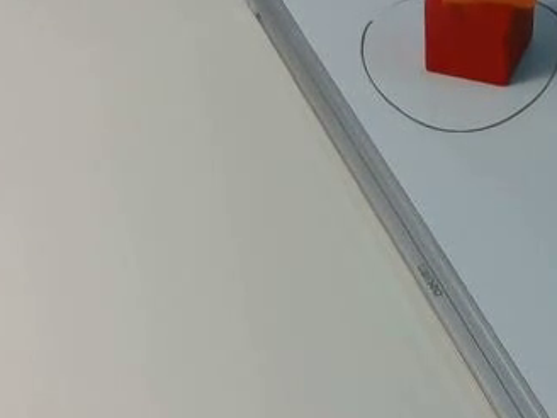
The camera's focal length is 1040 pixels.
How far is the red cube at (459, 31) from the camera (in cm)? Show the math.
Real size ≈ 5.9 cm
Edge pixels: (425, 18), (521, 55)
Size in pixels = √((521 − 425)² + (55 − 18)²) = 103 px
Depth = focal length × real size / size in pixels = 1040 × 5.9 / 103 = 59.6 cm
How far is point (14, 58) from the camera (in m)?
0.642
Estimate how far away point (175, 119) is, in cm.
59.9
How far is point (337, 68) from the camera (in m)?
0.617
